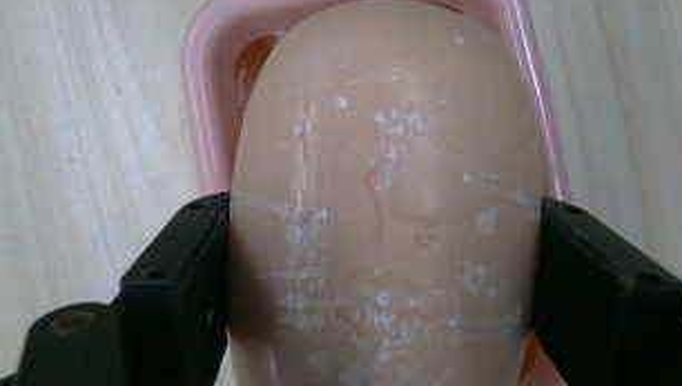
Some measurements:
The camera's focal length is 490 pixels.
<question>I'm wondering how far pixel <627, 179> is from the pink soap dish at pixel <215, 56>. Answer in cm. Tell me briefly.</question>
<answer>Best guess: 12.3 cm.</answer>
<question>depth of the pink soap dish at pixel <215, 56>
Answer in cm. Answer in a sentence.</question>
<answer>I'd say 11.2 cm.</answer>
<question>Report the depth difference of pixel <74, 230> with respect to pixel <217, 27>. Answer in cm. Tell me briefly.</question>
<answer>Approximately 3.5 cm.</answer>
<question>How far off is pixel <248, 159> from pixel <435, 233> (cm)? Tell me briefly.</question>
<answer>~3.2 cm</answer>
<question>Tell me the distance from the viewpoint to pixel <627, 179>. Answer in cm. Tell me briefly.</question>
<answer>Roughly 14.7 cm.</answer>
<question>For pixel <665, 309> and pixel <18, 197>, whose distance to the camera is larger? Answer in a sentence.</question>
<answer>Pixel <18, 197> is the farther one.</answer>
